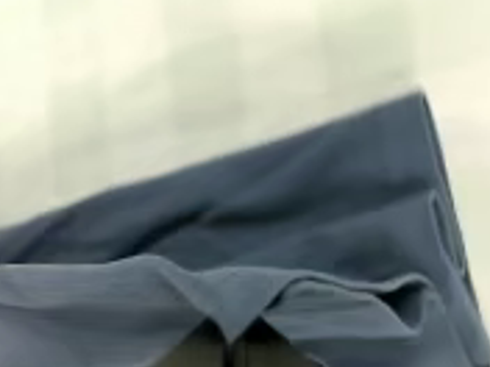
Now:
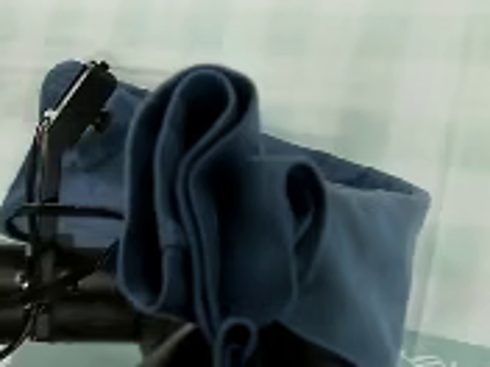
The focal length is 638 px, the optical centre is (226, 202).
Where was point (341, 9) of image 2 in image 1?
out of view
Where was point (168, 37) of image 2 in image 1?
out of view
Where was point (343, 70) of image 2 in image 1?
out of view
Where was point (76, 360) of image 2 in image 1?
out of view
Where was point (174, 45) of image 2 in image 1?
out of view
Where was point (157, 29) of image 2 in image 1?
out of view
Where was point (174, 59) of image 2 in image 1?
out of view
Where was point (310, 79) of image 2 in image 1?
out of view
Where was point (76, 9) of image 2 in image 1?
out of view
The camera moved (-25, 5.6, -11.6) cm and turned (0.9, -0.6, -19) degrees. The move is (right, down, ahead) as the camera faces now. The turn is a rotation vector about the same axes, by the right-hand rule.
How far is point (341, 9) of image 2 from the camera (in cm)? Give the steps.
Match in image 1: out of view, so can't triangulate
Estimated depth ≈ 51.0 cm
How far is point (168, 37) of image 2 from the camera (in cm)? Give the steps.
Match in image 1: out of view, so can't triangulate
Estimated depth ≈ 57.4 cm
